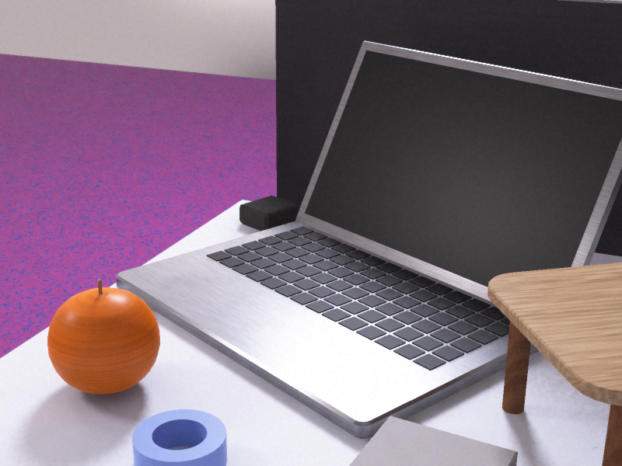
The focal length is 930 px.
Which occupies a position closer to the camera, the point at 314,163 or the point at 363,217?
the point at 363,217

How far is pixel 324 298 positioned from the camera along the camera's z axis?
730mm

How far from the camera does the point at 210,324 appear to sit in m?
0.69

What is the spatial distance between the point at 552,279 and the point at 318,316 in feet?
0.64

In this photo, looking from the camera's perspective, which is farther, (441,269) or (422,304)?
(441,269)

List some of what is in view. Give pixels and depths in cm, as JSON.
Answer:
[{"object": "charger", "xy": [268, 213], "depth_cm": 89.2}, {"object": "laptop", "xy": [406, 235], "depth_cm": 80.1}]

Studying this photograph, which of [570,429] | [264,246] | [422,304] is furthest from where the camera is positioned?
[264,246]

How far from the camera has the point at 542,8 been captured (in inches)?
35.91

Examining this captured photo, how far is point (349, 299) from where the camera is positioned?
729 millimetres

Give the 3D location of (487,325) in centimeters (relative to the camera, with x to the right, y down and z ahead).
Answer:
(13.1, 6.9, 69.0)

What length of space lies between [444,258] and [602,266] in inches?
7.44

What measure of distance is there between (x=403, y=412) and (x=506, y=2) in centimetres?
50.0

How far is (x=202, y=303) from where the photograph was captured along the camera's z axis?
723mm

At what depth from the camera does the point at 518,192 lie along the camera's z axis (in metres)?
0.73

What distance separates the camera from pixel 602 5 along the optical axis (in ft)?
2.92

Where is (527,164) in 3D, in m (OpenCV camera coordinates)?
(0.171, -0.054, 0.735)

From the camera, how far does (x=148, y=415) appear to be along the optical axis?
59.5 centimetres

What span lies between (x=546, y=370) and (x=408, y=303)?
0.12 meters
